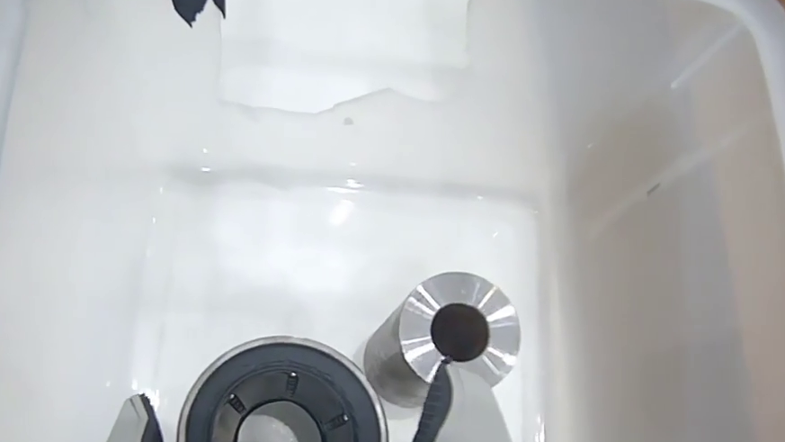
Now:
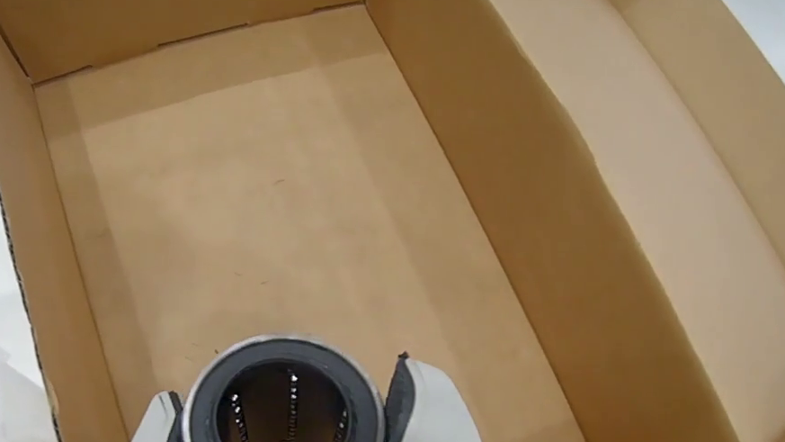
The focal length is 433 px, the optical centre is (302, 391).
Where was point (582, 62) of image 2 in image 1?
out of view
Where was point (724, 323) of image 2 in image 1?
out of view
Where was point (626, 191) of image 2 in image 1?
out of view
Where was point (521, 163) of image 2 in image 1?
out of view
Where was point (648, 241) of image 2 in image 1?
out of view
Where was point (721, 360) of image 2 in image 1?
out of view
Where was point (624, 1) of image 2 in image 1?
out of view
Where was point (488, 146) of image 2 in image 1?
out of view
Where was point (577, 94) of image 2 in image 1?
out of view
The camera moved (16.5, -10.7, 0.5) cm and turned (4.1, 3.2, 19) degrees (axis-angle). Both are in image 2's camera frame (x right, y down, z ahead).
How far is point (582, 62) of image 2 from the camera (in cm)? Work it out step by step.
Same point in image 1: out of view, so can't triangulate
Estimated depth ≈ 19.0 cm
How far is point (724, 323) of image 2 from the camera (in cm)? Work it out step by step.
Same point in image 1: out of view, so can't triangulate
Estimated depth ≈ 15.3 cm
